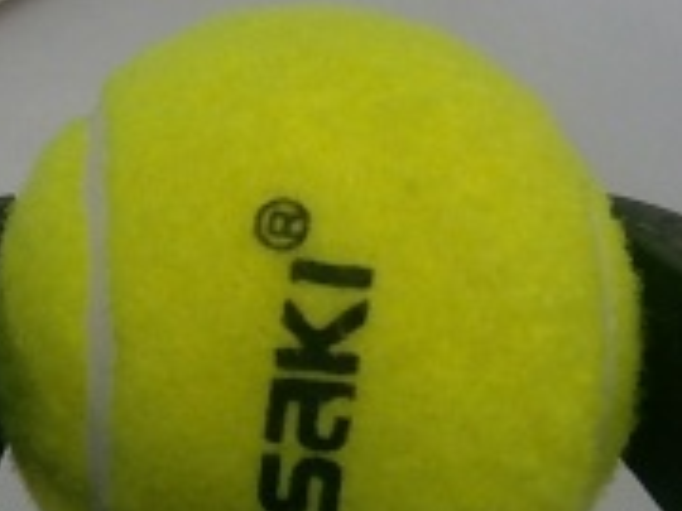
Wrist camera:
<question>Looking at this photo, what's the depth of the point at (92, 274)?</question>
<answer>approximately 7.0 cm</answer>
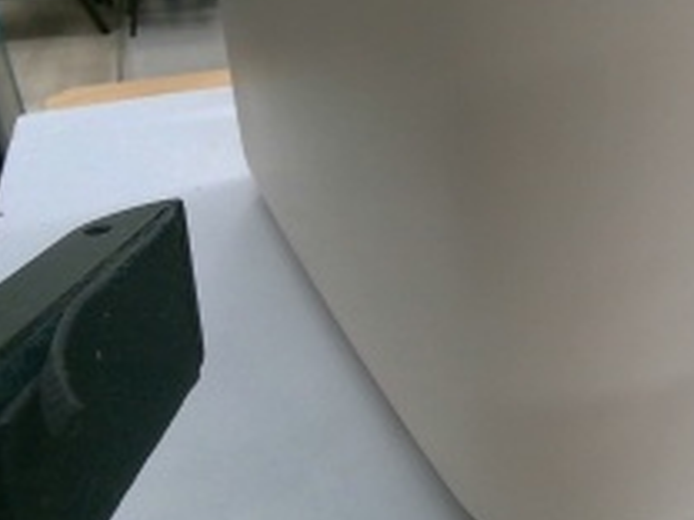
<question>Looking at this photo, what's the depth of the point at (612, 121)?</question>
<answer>approximately 10.4 cm</answer>
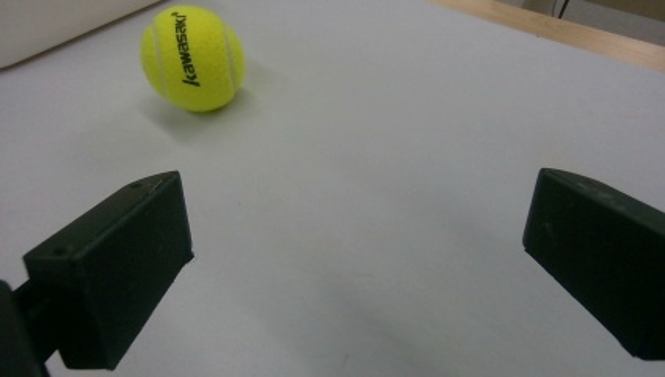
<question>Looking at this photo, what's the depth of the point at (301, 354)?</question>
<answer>approximately 14.9 cm</answer>
